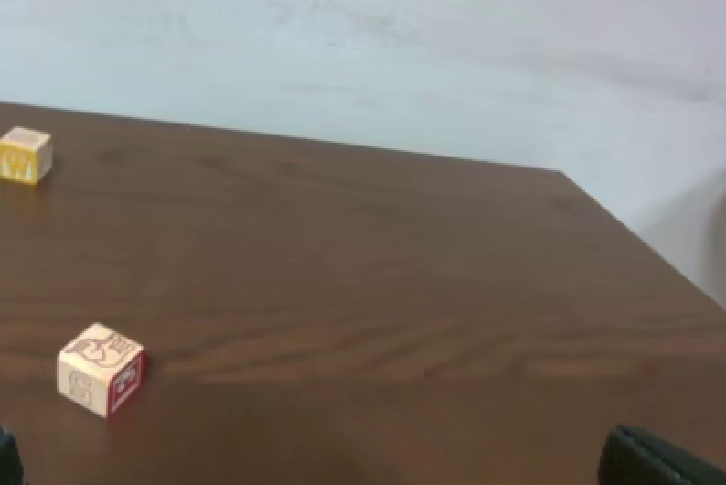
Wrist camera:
check: width of the block @ (101, 357) < 5.4 cm?
yes
The block @ (101, 357) is how far from the camera? Measure in cm. Roughly is fine.
about 29 cm
